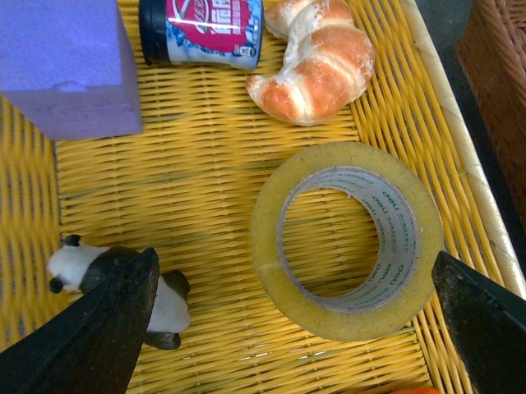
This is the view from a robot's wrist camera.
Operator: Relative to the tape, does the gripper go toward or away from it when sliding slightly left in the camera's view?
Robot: away from
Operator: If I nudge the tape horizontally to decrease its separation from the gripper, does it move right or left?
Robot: left
